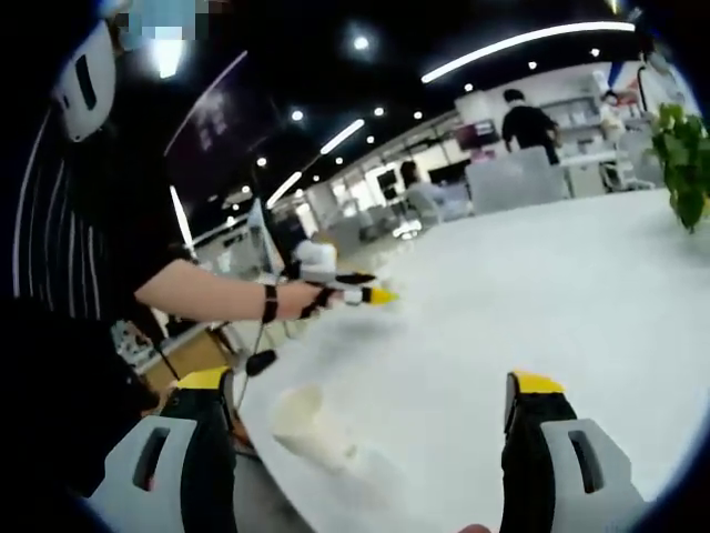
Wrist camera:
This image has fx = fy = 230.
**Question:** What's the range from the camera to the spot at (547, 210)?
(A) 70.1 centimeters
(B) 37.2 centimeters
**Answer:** (A)

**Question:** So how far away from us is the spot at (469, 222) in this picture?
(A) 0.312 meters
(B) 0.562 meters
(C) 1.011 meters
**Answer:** (C)

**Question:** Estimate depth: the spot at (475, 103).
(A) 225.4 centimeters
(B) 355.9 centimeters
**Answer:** (B)

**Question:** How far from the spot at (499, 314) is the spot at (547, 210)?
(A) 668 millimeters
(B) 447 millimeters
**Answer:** (A)

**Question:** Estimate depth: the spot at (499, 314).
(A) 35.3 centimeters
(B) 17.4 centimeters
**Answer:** (A)

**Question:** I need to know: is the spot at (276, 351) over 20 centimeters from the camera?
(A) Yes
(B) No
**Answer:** (A)

